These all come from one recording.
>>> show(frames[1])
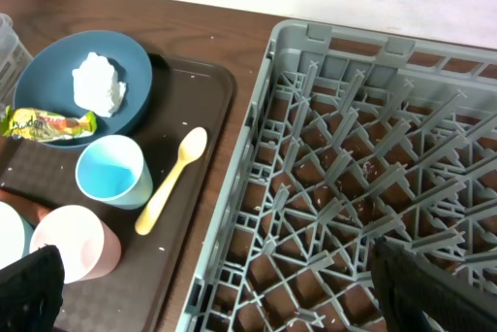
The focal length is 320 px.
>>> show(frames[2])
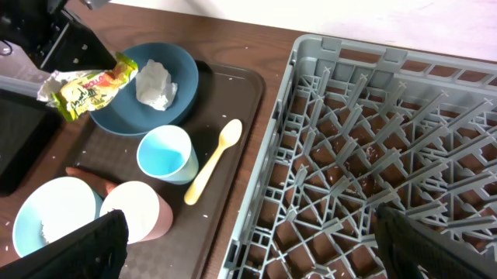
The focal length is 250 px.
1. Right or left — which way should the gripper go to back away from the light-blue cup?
right
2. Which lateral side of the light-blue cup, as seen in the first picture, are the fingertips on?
right
